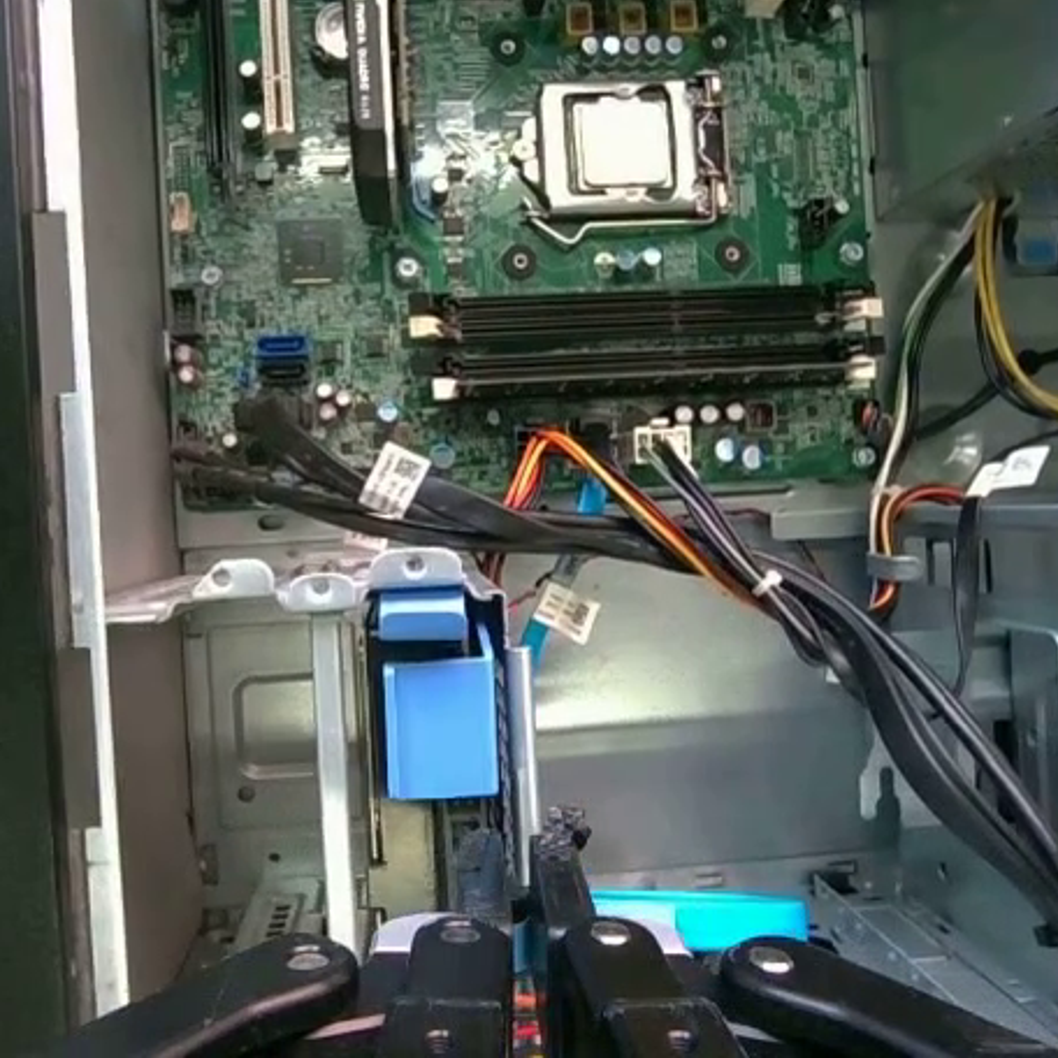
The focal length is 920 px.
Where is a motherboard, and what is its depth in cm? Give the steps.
Pixel: (495, 193)
Opposite edges: (168, 218), (864, 218)
Size in pixels = 864 - 168 = 696 px
Real size: about 24.2 cm
Depth = focal length * real size / size in pixels = 920 * 24.2 / 696 = 32.0 cm
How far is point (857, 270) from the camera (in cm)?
32.3
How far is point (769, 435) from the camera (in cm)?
32.1
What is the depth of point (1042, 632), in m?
0.25
